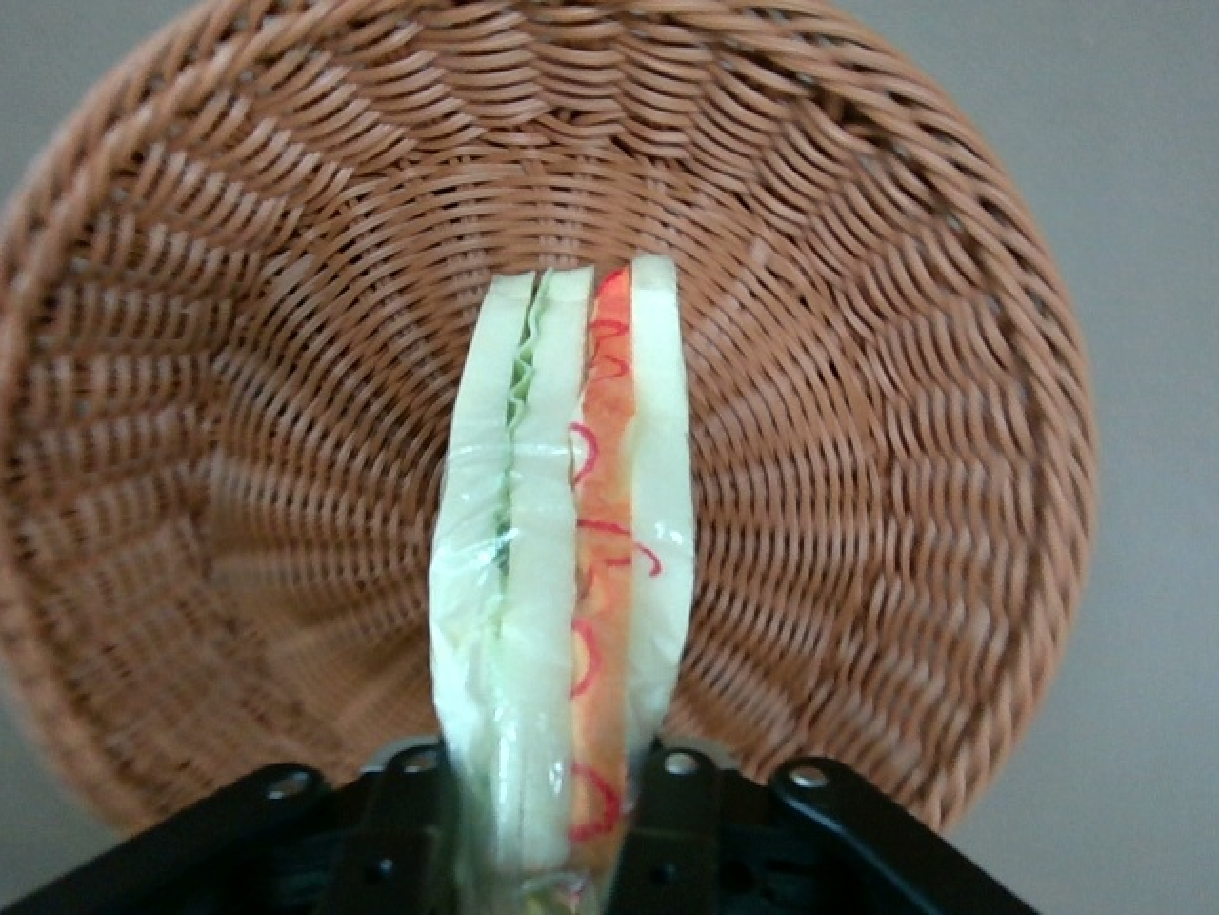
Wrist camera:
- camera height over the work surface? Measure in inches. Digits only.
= 9.3
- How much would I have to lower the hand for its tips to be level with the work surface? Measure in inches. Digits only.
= 3.5
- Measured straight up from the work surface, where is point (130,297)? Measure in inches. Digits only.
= 1.5
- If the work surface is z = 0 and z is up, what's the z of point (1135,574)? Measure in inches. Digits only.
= 0.0
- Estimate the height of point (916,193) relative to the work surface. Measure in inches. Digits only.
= 1.9
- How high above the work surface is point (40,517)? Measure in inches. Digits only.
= 1.9
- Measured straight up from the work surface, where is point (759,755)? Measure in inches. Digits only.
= 0.7
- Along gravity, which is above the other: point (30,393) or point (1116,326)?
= point (30,393)
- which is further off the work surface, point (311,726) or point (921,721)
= point (921,721)
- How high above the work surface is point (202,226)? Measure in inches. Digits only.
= 1.3
